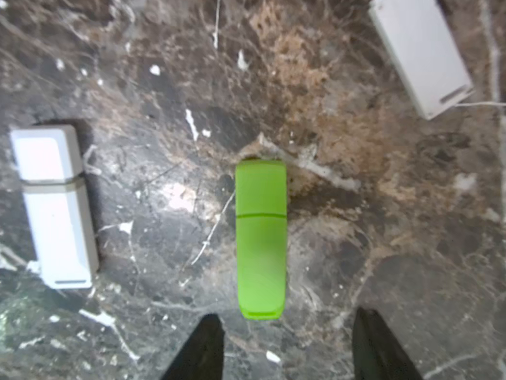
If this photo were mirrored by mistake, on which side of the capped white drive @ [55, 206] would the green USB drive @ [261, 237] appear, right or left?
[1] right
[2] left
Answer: 2
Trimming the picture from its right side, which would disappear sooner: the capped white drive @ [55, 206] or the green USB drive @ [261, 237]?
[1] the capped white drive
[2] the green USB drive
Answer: 2
